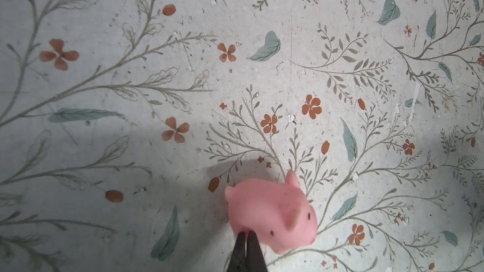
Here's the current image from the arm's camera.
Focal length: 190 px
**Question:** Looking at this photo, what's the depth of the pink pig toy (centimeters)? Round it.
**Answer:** about 9 cm

